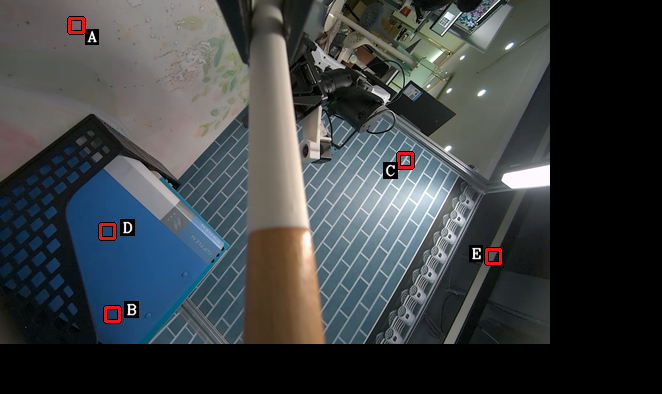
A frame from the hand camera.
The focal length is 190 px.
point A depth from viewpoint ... 252 mm.
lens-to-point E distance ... 1578 mm.
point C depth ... 788 mm.
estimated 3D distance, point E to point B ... 2473 mm.
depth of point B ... 340 mm.
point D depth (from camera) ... 332 mm.
